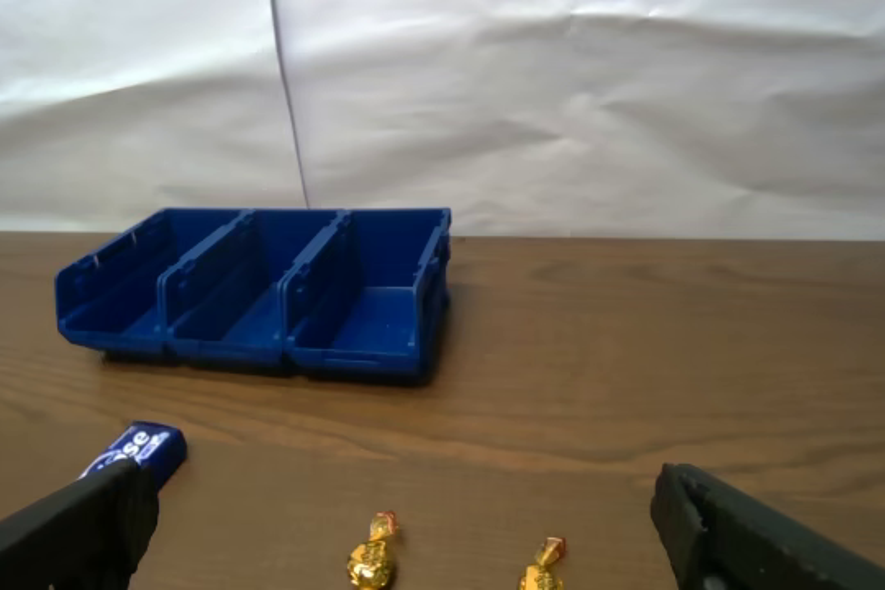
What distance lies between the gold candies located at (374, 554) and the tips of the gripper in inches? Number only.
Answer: 7.4
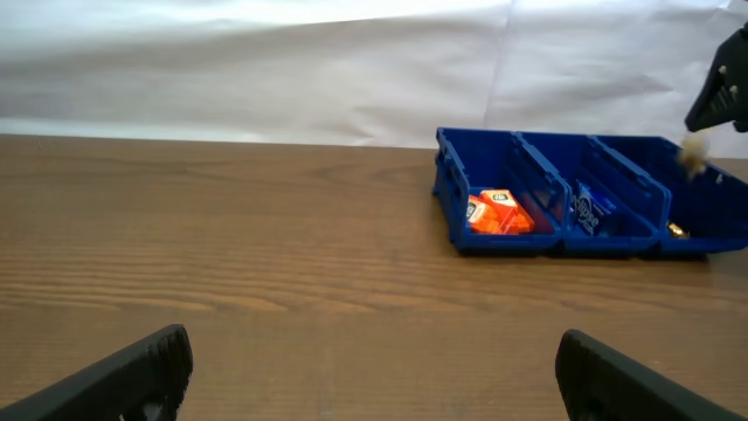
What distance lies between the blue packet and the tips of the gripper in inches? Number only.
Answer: 15.9
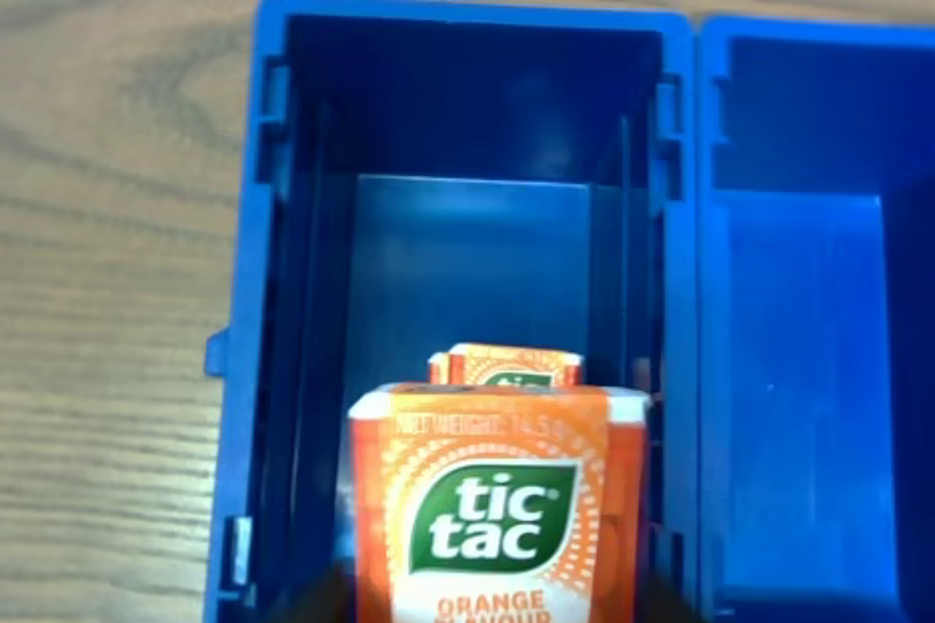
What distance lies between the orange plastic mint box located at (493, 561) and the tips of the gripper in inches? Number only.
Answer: 0.4
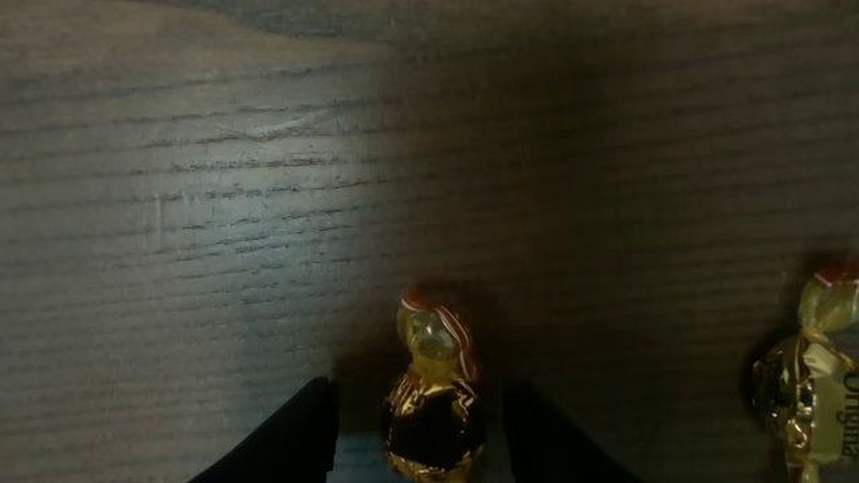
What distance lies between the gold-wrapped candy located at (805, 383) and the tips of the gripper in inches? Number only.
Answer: 3.1
